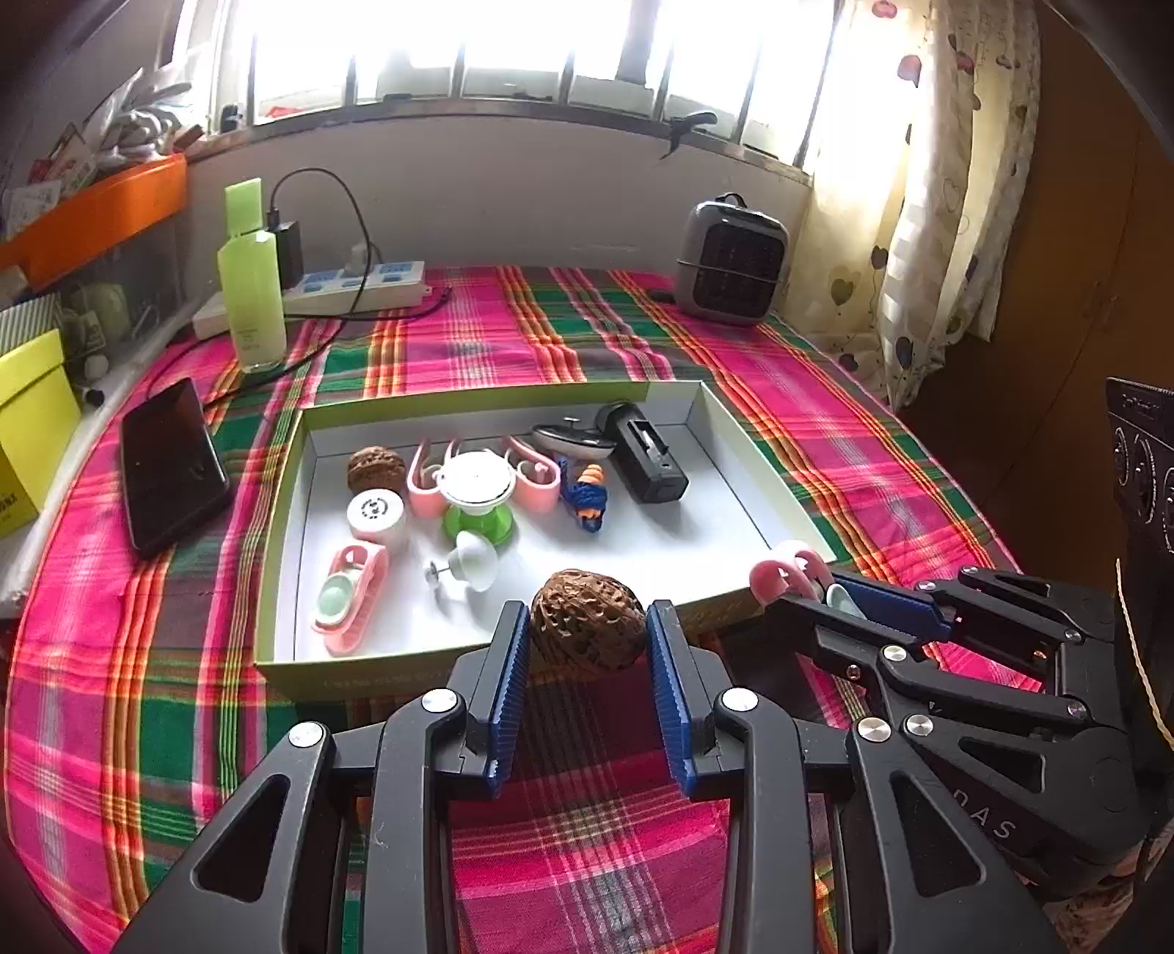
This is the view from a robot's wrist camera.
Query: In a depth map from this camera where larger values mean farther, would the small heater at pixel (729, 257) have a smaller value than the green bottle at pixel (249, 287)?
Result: no
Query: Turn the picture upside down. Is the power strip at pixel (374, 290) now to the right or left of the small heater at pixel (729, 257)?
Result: right
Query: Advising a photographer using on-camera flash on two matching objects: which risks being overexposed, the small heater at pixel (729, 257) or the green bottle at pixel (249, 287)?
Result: the green bottle
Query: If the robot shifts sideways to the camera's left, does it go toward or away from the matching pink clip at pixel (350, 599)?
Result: toward
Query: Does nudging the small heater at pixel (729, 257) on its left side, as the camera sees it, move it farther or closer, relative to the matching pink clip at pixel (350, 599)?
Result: farther
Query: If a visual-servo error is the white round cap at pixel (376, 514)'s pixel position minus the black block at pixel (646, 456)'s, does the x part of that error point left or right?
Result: left
